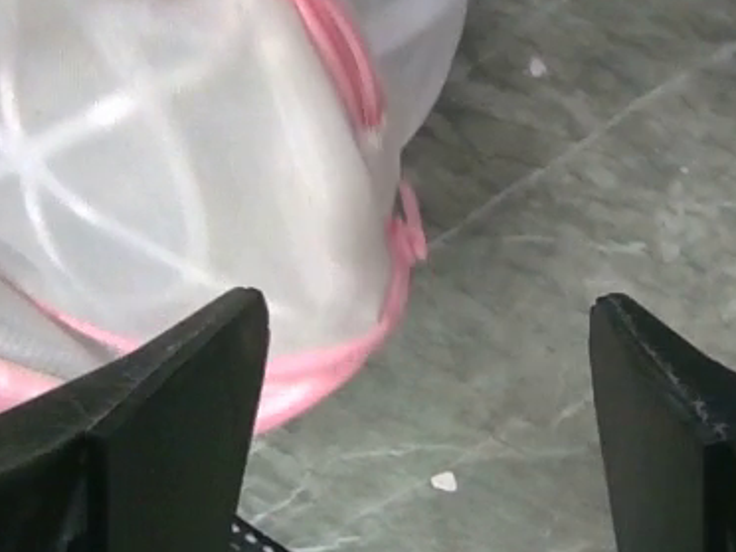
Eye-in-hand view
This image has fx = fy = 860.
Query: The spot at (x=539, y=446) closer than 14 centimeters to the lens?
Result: nope
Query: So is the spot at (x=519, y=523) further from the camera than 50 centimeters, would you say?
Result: nope
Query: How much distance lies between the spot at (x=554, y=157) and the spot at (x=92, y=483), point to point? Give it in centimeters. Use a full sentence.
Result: The distance separating the spot at (x=554, y=157) and the spot at (x=92, y=483) is roughly 21.3 centimeters.
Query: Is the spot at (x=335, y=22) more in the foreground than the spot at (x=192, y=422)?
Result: nope
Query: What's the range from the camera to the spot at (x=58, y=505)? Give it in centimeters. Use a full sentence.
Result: In this image, the depth of the spot at (x=58, y=505) is roughly 7.5 centimeters.
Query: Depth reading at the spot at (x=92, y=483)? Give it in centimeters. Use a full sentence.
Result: The distance from the camera to the spot at (x=92, y=483) is 8.1 centimeters.
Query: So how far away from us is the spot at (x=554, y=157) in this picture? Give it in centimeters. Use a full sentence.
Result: The camera is separated from the spot at (x=554, y=157) by 26.8 centimeters.
